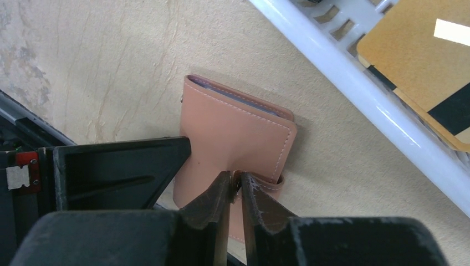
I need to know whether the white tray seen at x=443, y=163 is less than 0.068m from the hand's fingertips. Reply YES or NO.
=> NO
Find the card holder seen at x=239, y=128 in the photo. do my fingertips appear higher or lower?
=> In the photo, the fingertips appear lower than the card holder seen at x=239, y=128.
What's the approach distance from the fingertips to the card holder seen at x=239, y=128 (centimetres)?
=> The forward offset of the card holder seen at x=239, y=128 from the gripper's fingertips along the gripper's axis is 1.9cm.
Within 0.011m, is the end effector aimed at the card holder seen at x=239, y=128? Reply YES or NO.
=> NO
